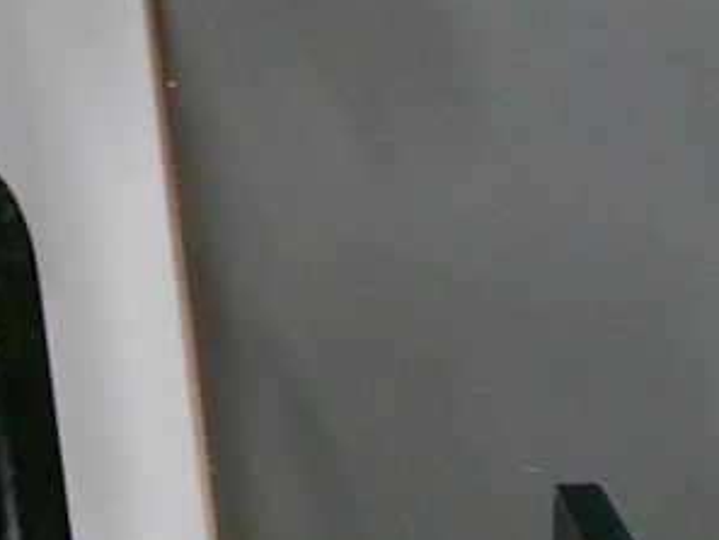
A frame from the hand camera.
### Pixel [236, 362] vs pixel [76, 332]: is the first one farther from the camera? Return a boolean.
true

### Checking: how far is pixel [572, 362] from my camera right now? Measure in cm.
27.6 cm

### From the camera, how far is pixel [250, 93]? Measure in cm.
28.3 cm

### How far into the scene is pixel [52, 13], counting from the camera? Measure in cm.
23.0 cm

### From the camera's point of view, is pixel [456, 129] more than 50 cm away? Return a boolean.
false

### Depth reading at pixel [504, 141]? Measure in cm.
26.5 cm

